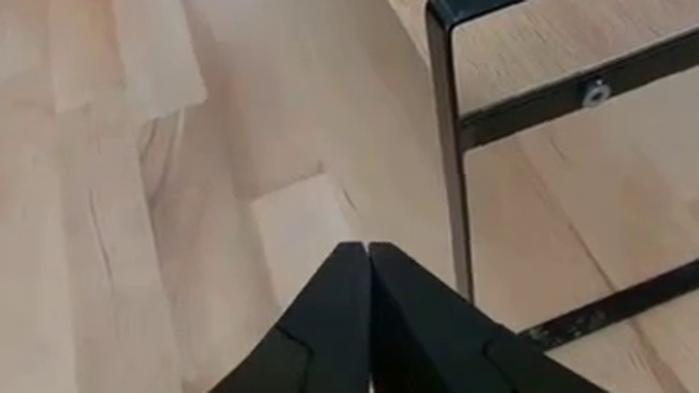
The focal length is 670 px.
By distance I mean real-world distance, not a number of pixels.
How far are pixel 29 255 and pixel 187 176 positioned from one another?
0.091m

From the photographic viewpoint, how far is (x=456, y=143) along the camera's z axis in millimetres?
165

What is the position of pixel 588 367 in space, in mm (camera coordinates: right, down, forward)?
(93, 67, 272)

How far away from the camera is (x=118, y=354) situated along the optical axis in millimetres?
307

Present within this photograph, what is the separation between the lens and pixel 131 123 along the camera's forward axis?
38.6 centimetres

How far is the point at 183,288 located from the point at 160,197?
0.058 metres

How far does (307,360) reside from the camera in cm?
6.7

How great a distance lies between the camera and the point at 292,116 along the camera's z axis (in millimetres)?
367

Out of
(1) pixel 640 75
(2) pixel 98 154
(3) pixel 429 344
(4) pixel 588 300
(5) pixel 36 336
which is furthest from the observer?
(2) pixel 98 154

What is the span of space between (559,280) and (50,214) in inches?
10.32

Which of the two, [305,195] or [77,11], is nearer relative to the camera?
[305,195]

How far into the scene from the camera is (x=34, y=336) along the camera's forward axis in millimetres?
319

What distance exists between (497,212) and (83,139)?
23.9 centimetres

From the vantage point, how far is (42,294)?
33.1 centimetres

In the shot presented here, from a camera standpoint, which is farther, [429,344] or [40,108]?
[40,108]

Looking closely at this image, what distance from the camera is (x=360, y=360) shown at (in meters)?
0.068

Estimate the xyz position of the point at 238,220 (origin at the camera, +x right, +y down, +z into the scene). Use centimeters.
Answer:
(-5.6, 1.2, 33.6)

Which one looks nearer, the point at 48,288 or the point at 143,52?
the point at 48,288

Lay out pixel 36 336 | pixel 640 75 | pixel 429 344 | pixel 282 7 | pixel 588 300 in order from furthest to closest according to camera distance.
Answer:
pixel 282 7 > pixel 36 336 > pixel 588 300 > pixel 640 75 > pixel 429 344

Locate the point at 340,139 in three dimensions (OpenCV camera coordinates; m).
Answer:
(-0.005, -0.030, 0.354)

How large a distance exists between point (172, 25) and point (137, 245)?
16.4cm

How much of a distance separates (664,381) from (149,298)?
22.4 centimetres

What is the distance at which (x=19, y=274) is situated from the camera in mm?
340
